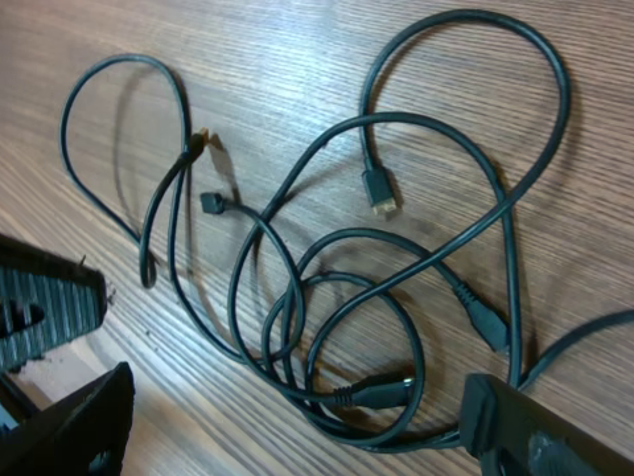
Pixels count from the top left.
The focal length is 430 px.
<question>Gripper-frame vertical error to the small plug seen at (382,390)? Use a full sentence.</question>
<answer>The up/down offset of the small plug seen at (382,390) from the tool axis, in the end effector's frame, is 10.2 centimeters down.</answer>
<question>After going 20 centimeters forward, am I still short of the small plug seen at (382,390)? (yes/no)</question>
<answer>no</answer>
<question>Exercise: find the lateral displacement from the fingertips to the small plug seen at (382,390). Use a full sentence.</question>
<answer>In the left-right direction, the small plug seen at (382,390) is displaced from the claw by 4.2 centimeters to the right.</answer>
